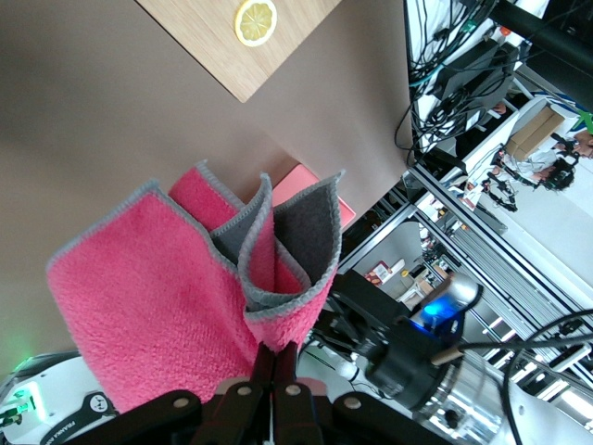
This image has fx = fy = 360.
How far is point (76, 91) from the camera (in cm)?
38.4
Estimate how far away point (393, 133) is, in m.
1.06
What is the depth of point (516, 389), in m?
0.33
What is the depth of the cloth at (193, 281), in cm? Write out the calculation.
True size ≈ 15.0 cm
Edge pixels: (81, 350), (337, 194)
Apparent size = √((337 − 81)² + (350 − 194)²) = 300 px
Depth = focal length × true size ÷ apparent size = 360 × 15.0 ÷ 300 = 18.0 cm
